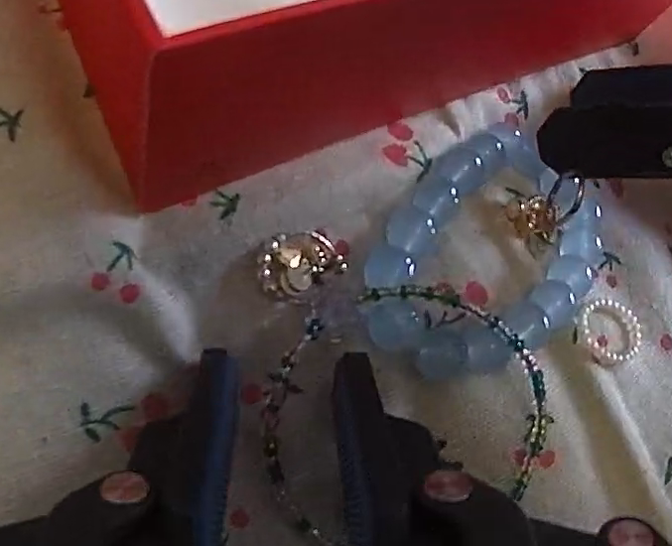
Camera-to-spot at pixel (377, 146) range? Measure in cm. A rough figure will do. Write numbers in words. fourteen centimetres
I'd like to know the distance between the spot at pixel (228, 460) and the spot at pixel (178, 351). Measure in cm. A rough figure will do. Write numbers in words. three centimetres
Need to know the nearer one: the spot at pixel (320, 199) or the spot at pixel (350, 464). the spot at pixel (350, 464)
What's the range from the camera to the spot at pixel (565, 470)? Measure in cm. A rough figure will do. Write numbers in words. thirteen centimetres
